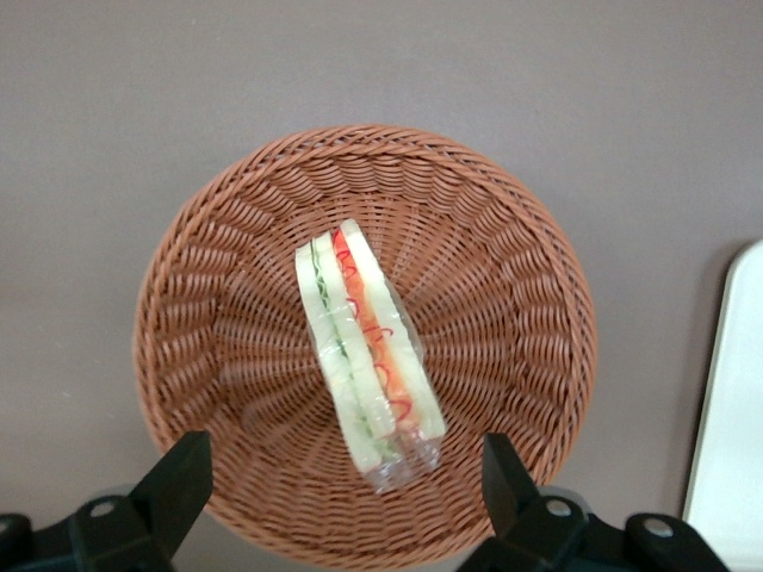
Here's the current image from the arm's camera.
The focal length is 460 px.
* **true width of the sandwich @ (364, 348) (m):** 0.06
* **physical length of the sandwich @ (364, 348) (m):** 0.15
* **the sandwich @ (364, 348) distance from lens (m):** 0.24
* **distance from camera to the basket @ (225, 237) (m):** 0.30
